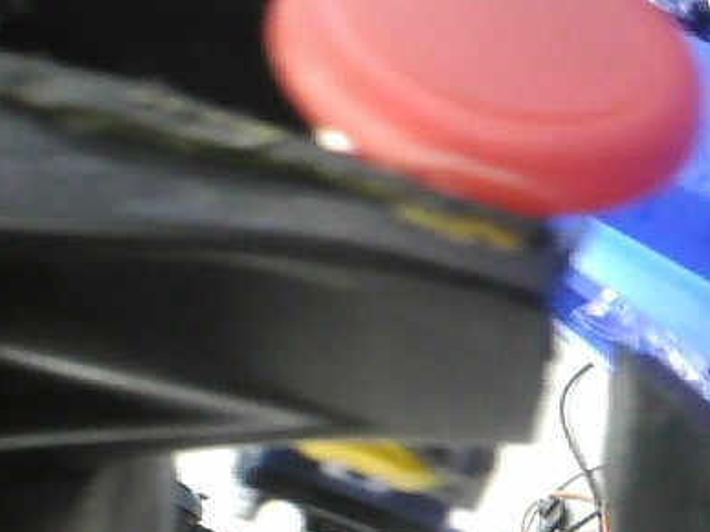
- the spot at pixel 6,138 distance from lens (metres): 0.070
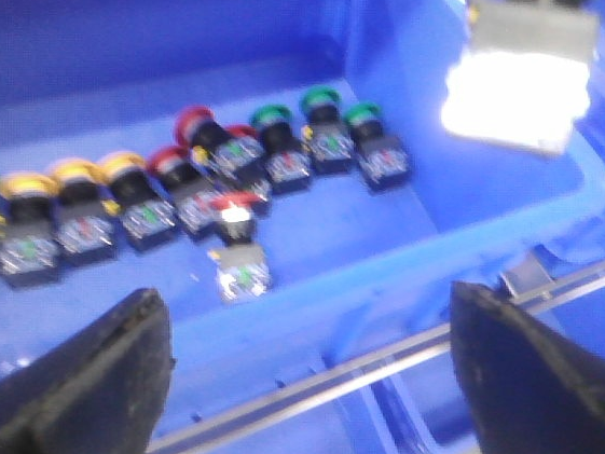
- the spot at pixel 337,359 distance from lens (metres): 0.363
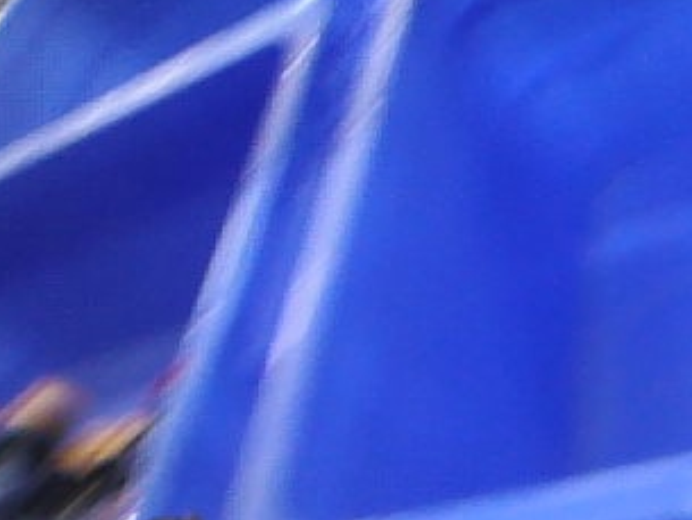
- the spot at pixel 78,130 distance from lens (metres): 0.642
